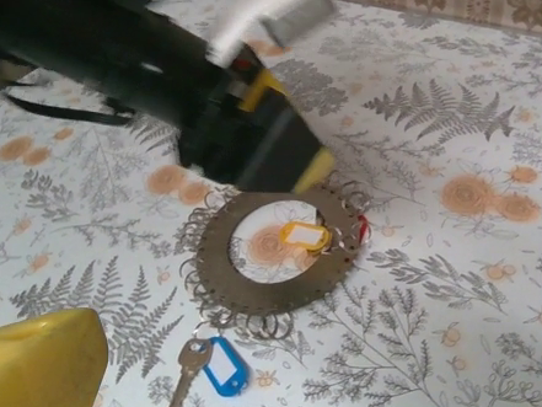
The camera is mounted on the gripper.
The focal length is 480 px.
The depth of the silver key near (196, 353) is 14 in.
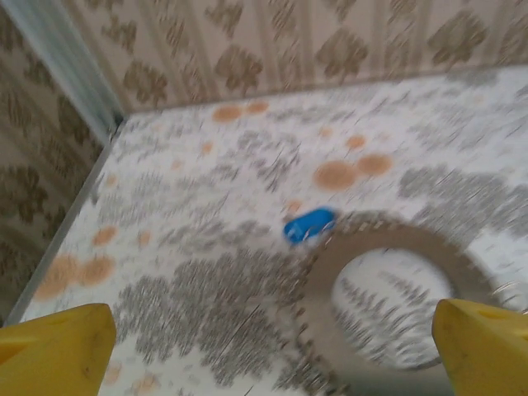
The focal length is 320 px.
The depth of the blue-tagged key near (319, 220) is 11 in.
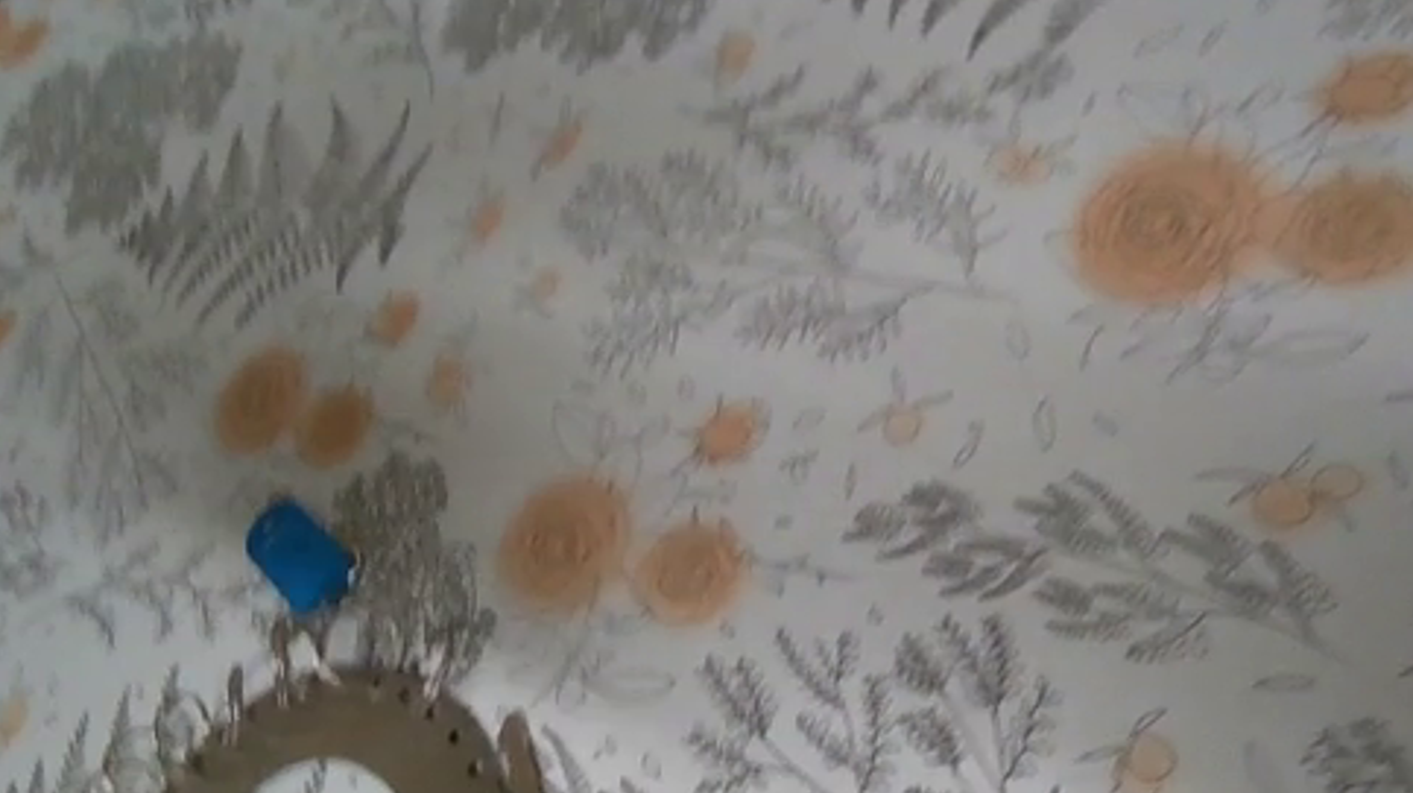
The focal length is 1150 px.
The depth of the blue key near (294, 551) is 13 in.
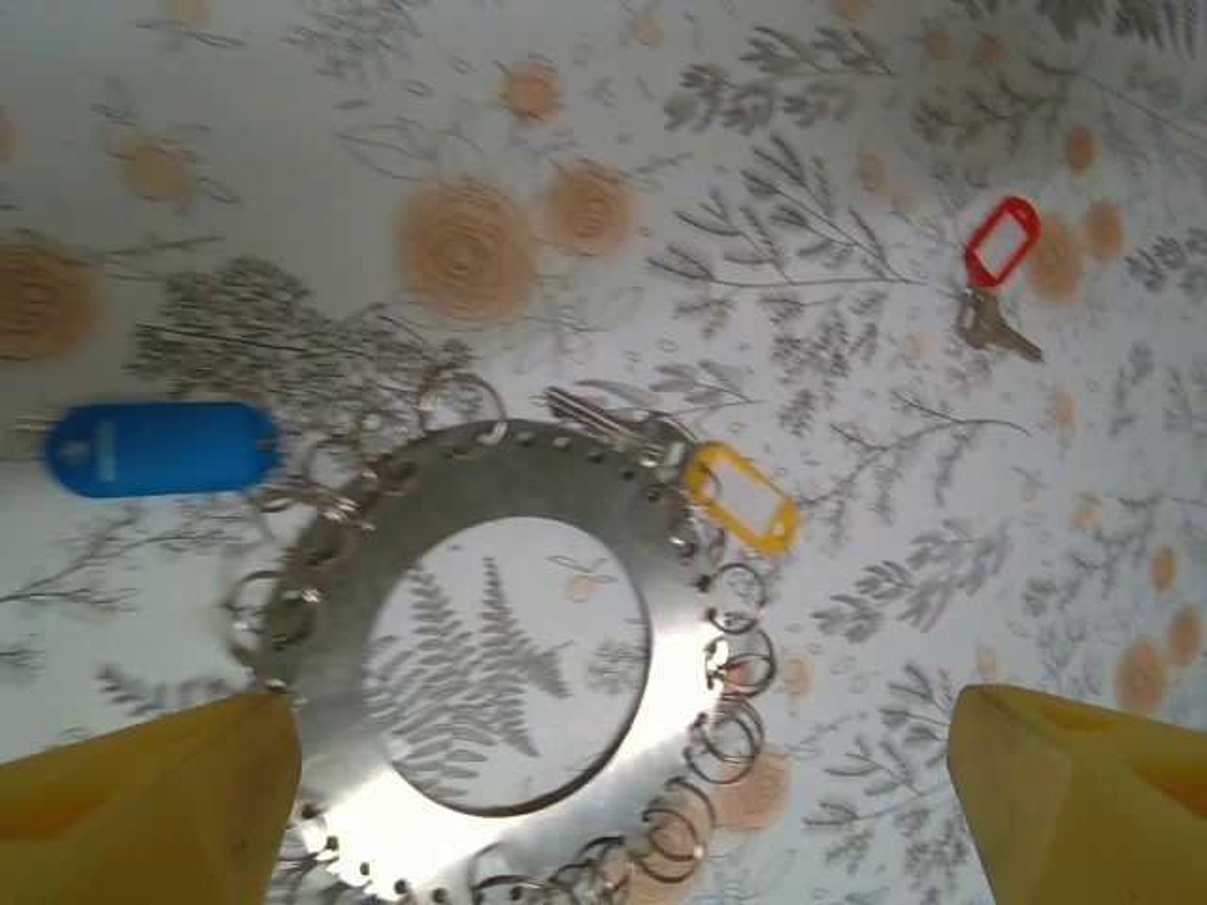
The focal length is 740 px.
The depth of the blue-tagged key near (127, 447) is 7 in.
